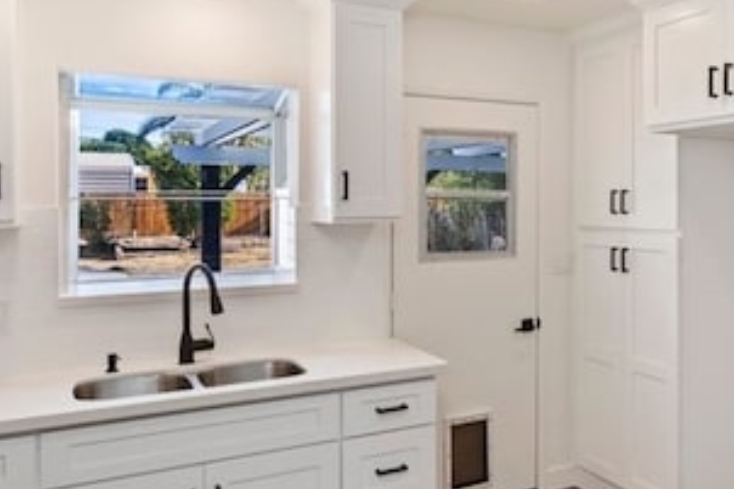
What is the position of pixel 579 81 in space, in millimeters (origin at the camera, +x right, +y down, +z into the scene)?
(1169, -893, 3883)

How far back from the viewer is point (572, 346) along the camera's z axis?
402 centimetres

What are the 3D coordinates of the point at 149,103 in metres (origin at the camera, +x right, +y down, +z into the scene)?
(-0.87, -0.60, 3.28)

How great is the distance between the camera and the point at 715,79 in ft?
8.57

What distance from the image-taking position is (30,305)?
123 inches

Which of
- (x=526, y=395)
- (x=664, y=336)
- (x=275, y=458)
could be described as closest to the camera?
(x=275, y=458)

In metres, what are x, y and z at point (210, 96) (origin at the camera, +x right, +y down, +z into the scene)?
(-0.65, -0.65, 3.38)

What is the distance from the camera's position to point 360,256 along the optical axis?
11.7 ft

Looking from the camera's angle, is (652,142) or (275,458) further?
(652,142)

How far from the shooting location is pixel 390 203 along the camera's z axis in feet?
10.7

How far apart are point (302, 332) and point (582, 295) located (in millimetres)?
1502

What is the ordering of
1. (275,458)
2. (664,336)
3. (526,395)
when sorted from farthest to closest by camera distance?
1. (526,395)
2. (664,336)
3. (275,458)

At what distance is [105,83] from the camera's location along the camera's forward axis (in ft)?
10.6

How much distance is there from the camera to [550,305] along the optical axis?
3.97 meters

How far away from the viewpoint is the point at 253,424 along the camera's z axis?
2764 mm

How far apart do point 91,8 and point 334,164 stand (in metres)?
1.12

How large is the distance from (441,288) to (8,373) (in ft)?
5.95

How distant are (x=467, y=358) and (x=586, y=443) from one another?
837mm

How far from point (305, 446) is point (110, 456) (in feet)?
2.06

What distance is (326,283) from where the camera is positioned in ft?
11.5

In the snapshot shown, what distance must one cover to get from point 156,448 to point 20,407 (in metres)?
0.43

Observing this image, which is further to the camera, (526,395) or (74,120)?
(526,395)

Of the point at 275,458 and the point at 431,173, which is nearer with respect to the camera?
the point at 275,458
